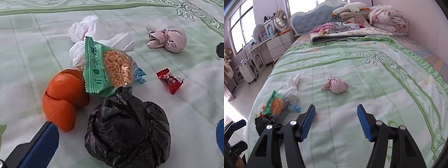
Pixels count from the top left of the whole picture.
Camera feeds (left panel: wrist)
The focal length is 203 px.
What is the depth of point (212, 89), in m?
0.30
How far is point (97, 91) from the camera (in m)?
0.18
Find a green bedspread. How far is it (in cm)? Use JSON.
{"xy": [11, 26], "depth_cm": 28.0}
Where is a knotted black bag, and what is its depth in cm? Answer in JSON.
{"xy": [128, 134], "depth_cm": 14.7}
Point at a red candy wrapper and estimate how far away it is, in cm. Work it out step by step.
Pixel: (169, 80)
Opposite edges: (162, 68), (178, 89)
Apparent span = √((178 - 162)² + (89 - 68)²) = 26 px
True span ≈ 3.7 cm
Distance = focal length × true span / apparent span = 203 × 3.7 / 26 = 28.9 cm
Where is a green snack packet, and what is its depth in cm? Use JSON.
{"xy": [104, 69], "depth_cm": 20.3}
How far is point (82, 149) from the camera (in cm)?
16.9
